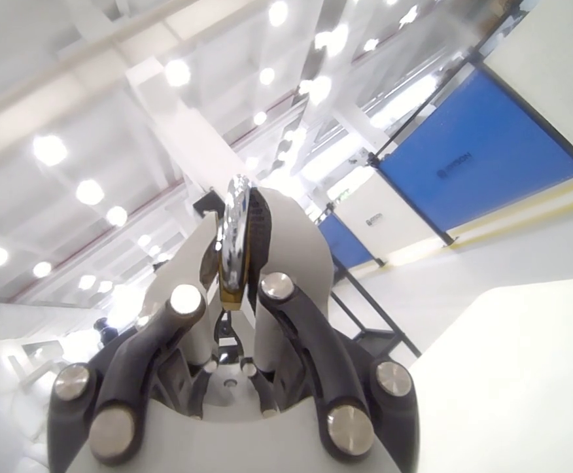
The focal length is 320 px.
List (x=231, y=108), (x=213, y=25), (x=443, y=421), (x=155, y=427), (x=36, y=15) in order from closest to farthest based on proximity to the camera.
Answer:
(x=155, y=427)
(x=443, y=421)
(x=36, y=15)
(x=213, y=25)
(x=231, y=108)

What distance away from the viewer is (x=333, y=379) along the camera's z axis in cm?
7.4

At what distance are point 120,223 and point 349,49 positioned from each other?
4.06 m

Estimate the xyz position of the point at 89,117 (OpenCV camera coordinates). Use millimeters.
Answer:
(-1822, -1107, 2640)

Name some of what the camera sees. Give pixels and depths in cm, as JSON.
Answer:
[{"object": "padlock", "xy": [232, 257], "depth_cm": 10.8}]

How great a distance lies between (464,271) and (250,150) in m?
3.43

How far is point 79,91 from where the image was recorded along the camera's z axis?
6.865 ft

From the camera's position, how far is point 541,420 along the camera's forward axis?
1.132ft

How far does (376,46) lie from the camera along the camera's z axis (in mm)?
4615

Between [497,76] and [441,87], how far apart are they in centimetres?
39.4

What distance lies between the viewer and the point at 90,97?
211.9cm

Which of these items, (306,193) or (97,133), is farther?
(306,193)

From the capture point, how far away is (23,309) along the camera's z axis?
4046 mm

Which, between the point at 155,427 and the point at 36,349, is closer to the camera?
the point at 155,427

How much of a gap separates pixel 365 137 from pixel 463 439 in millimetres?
5208

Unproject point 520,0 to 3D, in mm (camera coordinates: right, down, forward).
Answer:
(1252, -1246, 1651)

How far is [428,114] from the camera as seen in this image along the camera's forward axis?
2.56 meters

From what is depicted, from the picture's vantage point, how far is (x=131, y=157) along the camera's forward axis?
353.2cm
